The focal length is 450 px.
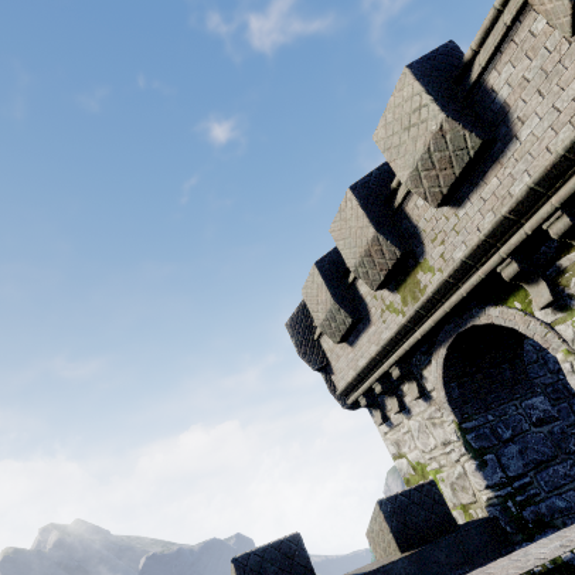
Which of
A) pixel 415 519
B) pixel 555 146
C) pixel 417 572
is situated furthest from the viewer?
pixel 415 519

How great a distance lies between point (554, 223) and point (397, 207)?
2.91 metres

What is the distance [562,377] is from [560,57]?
9.31 meters

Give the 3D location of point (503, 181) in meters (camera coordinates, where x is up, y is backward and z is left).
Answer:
(1.45, -7.04, -2.98)

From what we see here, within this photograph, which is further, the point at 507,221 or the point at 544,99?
the point at 507,221

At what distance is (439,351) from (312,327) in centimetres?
477

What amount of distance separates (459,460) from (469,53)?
7.50m

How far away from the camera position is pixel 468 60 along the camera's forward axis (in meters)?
7.22

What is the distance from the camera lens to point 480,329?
9328 mm

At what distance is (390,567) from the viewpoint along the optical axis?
7874 mm

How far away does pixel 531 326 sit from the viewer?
756 centimetres

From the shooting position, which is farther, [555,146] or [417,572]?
[417,572]

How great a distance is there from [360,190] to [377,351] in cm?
368

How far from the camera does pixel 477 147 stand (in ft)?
23.0

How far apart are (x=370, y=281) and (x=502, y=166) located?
351 centimetres

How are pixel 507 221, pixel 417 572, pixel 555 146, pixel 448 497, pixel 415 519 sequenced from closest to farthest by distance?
pixel 555 146, pixel 507 221, pixel 417 572, pixel 415 519, pixel 448 497

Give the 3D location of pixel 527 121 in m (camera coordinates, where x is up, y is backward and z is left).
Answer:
(2.11, -6.56, -3.03)

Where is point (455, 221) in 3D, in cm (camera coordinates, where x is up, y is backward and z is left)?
(103, -797, -267)

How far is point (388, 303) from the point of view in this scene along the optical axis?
10.1 metres

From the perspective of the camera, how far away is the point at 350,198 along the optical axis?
9.60 metres

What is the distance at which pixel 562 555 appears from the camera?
4.74 m

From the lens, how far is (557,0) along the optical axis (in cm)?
563

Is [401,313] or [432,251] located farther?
[401,313]
